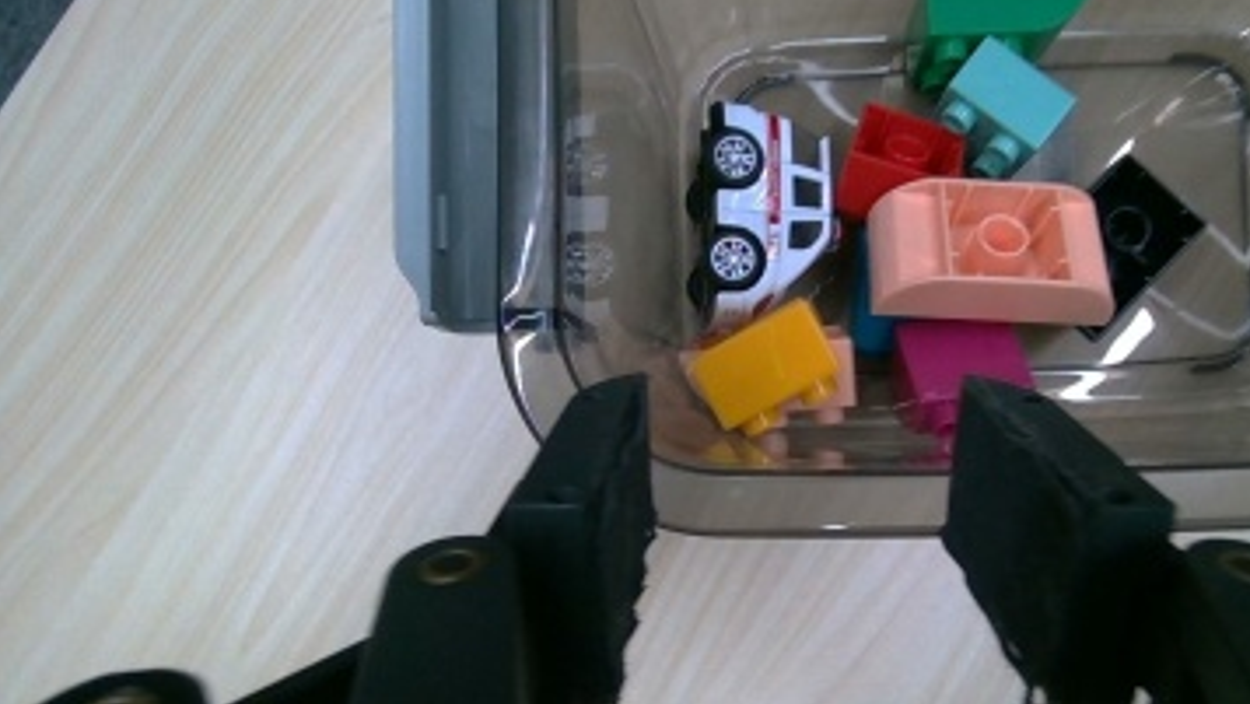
open gripper how much for the yellow brick? -> Approx. 2.4 cm
What's the distance between the white toy car at pixel (758, 208) and the yellow brick at pixel (761, 369)? -> Approx. 4.4 cm
